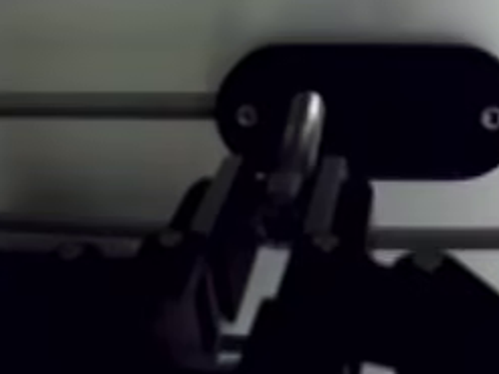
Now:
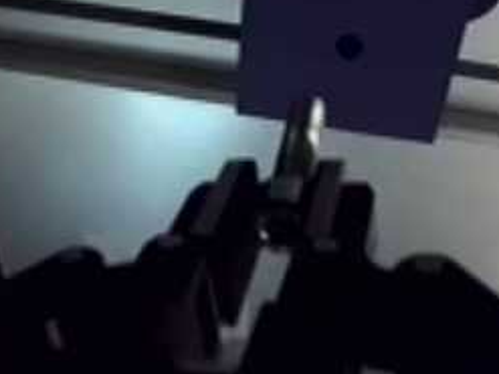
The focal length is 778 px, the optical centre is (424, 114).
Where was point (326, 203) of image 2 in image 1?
on the gripper
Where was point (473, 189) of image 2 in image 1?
out of view
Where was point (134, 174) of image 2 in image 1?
out of view
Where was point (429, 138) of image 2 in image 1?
out of view
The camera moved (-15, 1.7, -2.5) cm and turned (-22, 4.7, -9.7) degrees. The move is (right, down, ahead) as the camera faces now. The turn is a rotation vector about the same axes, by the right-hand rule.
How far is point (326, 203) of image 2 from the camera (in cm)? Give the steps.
Same point in image 1: it moves with the camera, so can't triangulate
Estimated depth: about 15.3 cm
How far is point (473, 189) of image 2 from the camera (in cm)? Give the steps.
Same point in image 1: out of view, so can't triangulate
Estimated depth: about 39.0 cm
